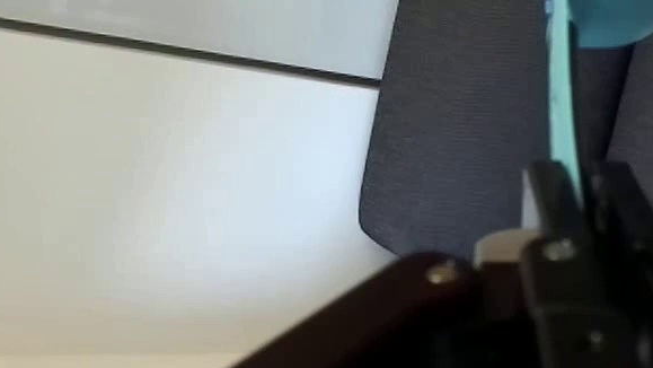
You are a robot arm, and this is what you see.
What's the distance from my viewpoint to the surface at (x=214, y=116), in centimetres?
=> 155.1 centimetres
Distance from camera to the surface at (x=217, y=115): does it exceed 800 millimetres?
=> yep
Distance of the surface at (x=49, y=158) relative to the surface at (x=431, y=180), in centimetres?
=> 65.4 centimetres
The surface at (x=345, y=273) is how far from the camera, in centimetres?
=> 175.1 centimetres
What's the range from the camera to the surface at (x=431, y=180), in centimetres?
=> 148.7 centimetres
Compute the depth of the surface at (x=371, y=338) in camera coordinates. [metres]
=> 0.106 metres
